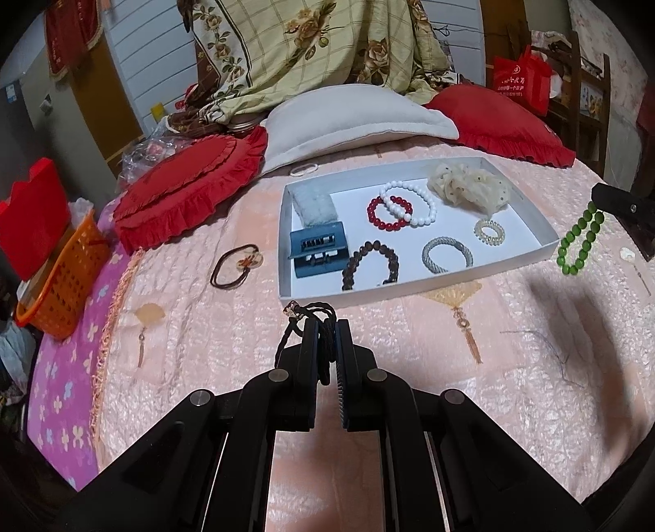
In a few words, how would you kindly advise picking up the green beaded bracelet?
Grip gently, without pulling the beads
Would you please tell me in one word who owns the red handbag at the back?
Unknown
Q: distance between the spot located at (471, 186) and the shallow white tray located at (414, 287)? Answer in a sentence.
It comes to 164 mm.
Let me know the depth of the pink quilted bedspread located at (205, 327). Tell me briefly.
261 mm.
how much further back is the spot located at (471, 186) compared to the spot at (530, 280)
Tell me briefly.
Around 55 mm, I think.
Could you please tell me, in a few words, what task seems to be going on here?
Sorting bracelets and hair accessories
